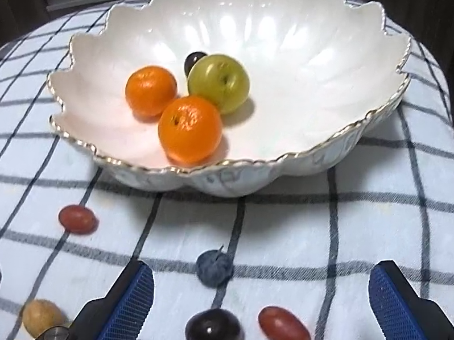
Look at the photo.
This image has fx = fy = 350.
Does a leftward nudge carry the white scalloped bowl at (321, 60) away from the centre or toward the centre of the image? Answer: Toward the centre
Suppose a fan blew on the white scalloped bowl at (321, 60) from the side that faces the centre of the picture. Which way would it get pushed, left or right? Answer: Right
